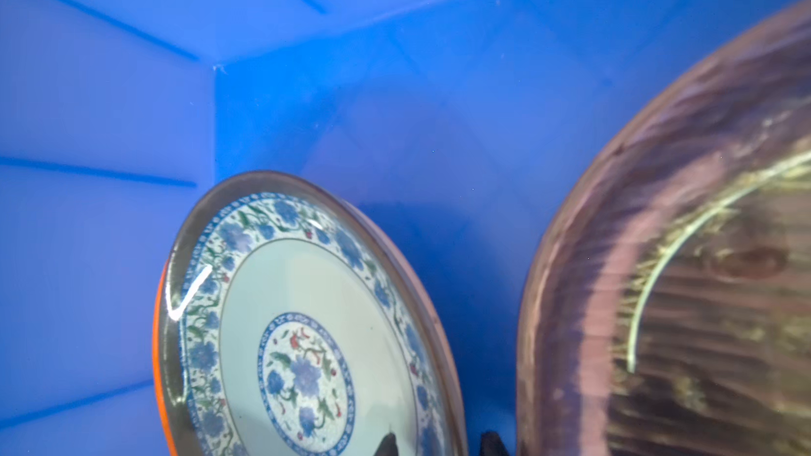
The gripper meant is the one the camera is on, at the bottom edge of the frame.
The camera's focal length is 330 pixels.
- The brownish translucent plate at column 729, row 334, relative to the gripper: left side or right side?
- Right, I think.
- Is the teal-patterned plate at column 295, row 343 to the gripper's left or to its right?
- Left!
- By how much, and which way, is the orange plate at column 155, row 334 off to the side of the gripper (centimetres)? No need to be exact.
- About 13 centimetres left.
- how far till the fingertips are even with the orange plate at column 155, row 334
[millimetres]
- It's 56 millimetres.
